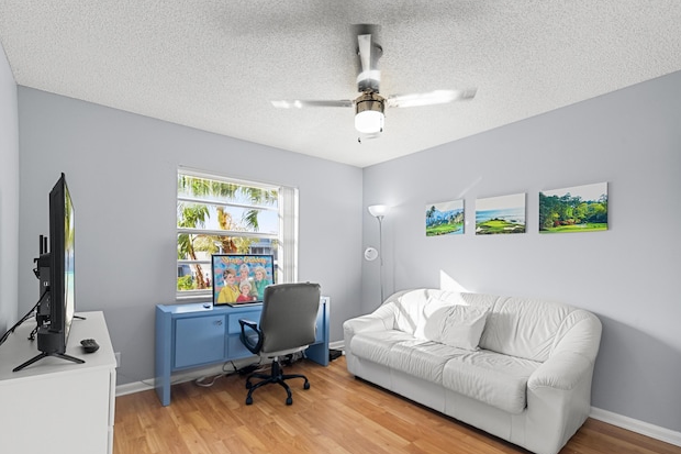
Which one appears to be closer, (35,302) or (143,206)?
(35,302)

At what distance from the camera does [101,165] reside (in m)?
3.18

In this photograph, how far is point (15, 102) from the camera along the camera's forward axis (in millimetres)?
2736

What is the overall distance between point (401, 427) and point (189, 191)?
2.94 metres

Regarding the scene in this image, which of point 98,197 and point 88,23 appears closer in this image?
point 88,23

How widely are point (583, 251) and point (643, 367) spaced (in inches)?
35.6

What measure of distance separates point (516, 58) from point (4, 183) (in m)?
3.26

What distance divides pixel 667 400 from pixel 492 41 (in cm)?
266

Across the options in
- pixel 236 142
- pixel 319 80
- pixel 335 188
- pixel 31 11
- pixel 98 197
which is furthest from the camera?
pixel 335 188

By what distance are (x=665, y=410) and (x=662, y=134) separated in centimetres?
191

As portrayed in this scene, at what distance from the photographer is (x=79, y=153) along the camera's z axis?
3075 mm

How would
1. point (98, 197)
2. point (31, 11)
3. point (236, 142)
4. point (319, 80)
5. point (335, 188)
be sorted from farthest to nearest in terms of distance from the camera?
point (335, 188) > point (236, 142) > point (98, 197) > point (319, 80) > point (31, 11)

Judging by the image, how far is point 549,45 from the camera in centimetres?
217

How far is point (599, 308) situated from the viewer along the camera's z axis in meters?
2.83

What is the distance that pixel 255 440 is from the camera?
8.12 ft

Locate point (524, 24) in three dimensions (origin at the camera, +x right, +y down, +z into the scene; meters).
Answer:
(1.00, -1.10, 1.98)

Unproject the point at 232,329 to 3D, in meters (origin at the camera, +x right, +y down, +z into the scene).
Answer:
(-1.00, 0.95, 3.40)

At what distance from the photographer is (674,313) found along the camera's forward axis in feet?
8.11

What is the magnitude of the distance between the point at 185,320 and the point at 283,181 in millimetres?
1932

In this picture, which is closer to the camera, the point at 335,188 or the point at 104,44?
the point at 104,44

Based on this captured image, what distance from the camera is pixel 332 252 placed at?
15.7 feet

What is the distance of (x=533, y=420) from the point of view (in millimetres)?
2282

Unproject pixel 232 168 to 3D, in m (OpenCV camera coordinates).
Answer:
(-1.17, -0.63, 3.97)
